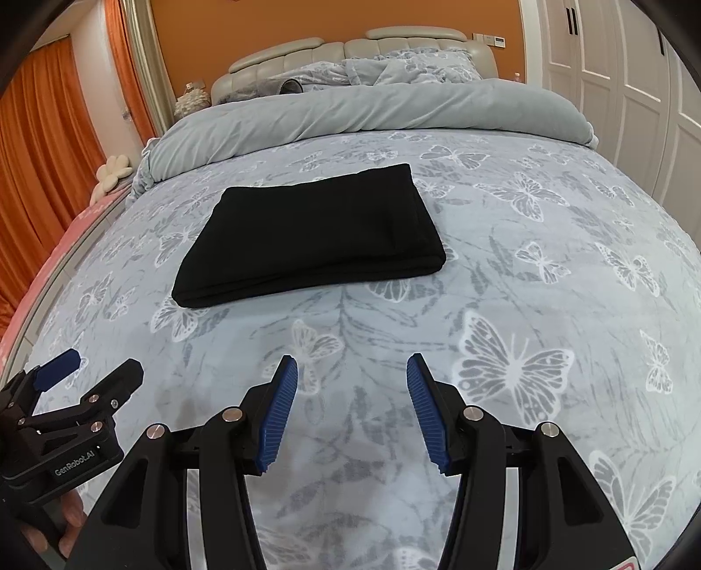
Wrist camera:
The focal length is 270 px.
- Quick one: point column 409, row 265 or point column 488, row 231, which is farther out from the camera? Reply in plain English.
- Point column 488, row 231 sits farther back.
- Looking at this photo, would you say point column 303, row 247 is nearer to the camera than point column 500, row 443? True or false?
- False.
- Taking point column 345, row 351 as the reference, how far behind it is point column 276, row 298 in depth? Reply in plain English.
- That's about 5.7 centimeters.
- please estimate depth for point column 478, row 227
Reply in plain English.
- Looks like 31.0 centimeters.
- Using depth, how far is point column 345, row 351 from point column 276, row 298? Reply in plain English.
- About 10.3 centimeters apart.
